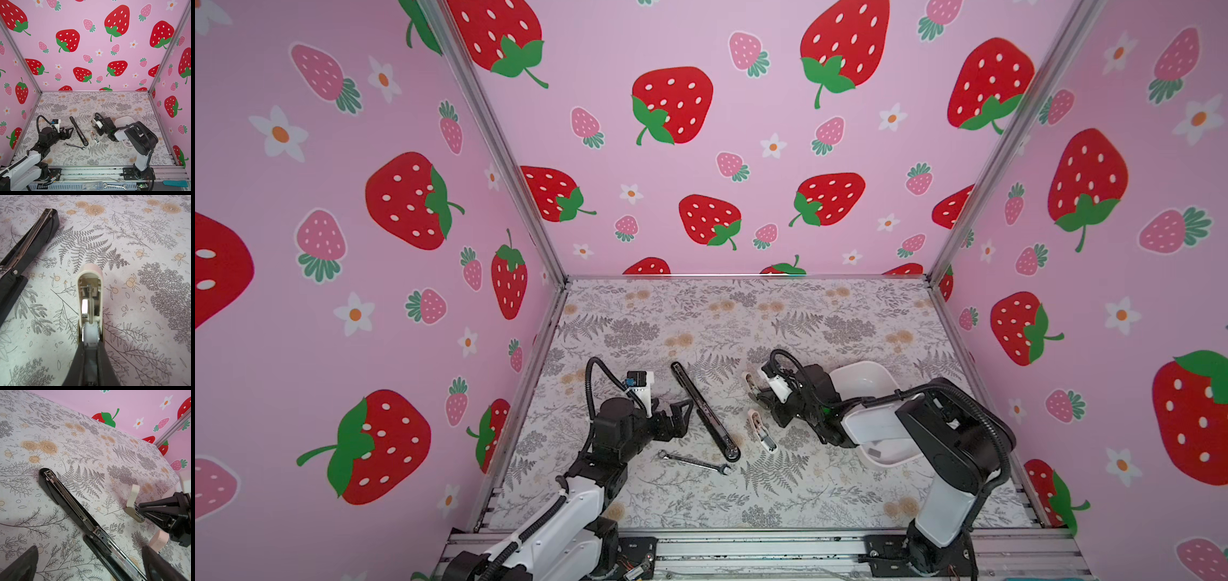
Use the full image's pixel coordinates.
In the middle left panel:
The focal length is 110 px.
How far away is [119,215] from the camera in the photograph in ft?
0.777

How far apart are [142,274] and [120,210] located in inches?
6.71

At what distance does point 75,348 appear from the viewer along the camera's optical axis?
0.120 m

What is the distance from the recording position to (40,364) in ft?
0.372

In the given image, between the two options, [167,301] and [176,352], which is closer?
[176,352]

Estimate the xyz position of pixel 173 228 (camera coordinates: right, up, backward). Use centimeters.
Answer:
(15.4, 11.5, -21.4)

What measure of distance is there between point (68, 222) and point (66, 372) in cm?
24.9

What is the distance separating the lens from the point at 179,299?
14.7 cm

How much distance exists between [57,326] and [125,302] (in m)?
0.092

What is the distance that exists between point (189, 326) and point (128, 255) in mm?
120

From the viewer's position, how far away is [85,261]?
17.7 centimetres

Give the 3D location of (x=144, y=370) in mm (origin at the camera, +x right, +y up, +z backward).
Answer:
(49, -75, -112)

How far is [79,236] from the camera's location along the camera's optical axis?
20.5 cm

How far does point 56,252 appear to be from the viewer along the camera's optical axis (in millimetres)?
187

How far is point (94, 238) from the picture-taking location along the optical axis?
0.202 m

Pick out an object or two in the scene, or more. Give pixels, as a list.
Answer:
- small beige stapler (90, 294)

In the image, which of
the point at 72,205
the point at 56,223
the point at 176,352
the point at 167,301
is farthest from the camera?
the point at 72,205

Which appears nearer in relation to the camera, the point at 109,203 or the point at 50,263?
the point at 50,263
